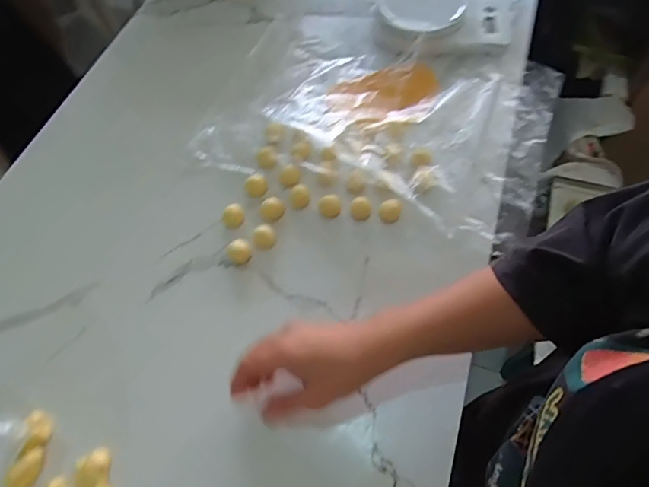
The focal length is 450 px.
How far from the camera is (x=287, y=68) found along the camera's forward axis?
640 millimetres

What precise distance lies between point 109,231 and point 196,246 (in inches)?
4.20

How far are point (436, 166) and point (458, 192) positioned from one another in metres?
0.04

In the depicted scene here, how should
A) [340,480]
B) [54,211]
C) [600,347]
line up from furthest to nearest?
[54,211] > [340,480] > [600,347]

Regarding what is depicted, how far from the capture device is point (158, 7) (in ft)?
2.35

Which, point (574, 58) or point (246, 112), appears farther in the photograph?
point (574, 58)

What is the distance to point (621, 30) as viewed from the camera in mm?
1080

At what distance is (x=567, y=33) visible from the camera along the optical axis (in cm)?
102.5

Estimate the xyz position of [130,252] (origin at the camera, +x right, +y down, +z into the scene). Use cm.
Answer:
(-22.3, 1.0, 51.9)

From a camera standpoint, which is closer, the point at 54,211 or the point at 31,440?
the point at 31,440

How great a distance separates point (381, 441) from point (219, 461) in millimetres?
181

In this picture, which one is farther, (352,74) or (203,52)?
(203,52)

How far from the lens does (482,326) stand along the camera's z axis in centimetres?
36.7

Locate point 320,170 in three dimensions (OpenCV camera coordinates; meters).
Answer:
(-0.004, -0.084, 0.519)

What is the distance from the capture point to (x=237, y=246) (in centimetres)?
49.2

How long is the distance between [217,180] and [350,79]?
0.758 feet

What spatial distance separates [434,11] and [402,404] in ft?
1.72

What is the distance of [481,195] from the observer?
514mm

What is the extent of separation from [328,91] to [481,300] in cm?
35.9

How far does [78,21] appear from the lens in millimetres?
1214

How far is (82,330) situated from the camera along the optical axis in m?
0.47

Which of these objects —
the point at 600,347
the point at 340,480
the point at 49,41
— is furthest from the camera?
the point at 49,41

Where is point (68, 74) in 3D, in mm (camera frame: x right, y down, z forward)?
(-719, -472, 1266)
